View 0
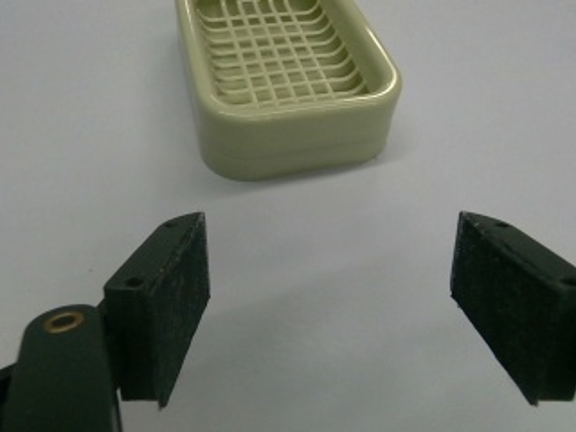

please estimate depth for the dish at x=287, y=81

0.176 m.

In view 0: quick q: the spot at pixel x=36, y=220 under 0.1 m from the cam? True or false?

False.

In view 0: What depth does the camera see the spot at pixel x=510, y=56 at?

0.228 m.

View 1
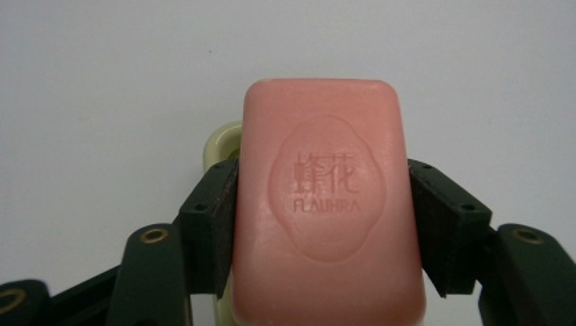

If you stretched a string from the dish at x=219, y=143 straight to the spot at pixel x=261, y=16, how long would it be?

0.146 m.

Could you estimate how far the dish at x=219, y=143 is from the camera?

0.152 m.

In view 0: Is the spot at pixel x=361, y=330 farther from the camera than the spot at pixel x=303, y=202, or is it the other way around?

The spot at pixel x=303, y=202.

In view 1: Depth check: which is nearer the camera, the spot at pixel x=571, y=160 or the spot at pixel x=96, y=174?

The spot at pixel x=96, y=174.

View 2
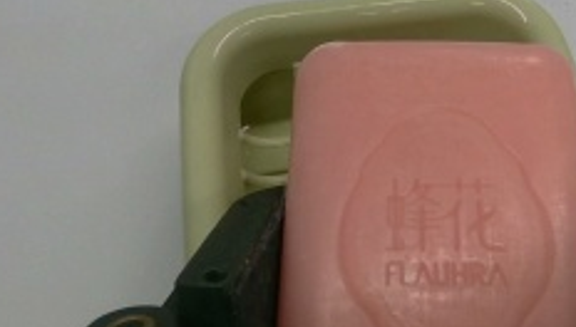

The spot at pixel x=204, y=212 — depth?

0.103 m.

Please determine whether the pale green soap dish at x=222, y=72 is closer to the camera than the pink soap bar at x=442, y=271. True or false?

False.

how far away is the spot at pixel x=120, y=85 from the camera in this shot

0.158 m.

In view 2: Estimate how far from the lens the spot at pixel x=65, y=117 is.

0.155 m.

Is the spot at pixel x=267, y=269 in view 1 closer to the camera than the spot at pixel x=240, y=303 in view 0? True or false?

True.

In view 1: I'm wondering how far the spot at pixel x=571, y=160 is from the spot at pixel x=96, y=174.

0.306 m.

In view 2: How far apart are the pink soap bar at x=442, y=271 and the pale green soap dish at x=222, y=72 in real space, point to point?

0.070 m.

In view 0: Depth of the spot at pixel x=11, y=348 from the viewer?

0.120 m.

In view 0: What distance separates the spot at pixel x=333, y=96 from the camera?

0.173 m.

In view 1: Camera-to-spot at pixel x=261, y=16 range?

0.245 m.

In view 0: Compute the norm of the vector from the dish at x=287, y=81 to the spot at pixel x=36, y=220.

0.117 m.

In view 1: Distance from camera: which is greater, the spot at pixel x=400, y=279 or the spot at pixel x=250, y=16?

The spot at pixel x=250, y=16.

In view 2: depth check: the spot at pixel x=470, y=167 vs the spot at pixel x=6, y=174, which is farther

The spot at pixel x=6, y=174.

